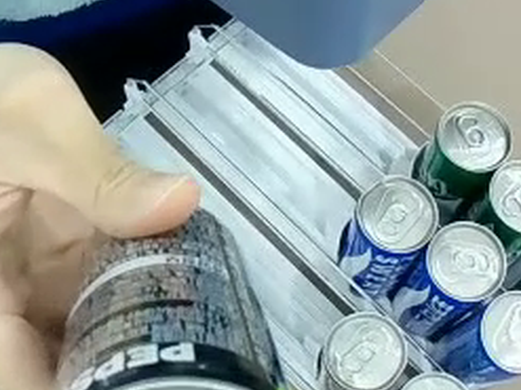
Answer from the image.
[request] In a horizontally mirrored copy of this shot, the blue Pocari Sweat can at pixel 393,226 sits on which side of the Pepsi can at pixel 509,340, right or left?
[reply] Right.
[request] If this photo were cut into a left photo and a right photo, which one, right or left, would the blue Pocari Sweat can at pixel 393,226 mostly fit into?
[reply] Right.
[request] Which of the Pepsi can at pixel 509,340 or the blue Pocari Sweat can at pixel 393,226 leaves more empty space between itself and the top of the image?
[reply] The Pepsi can.
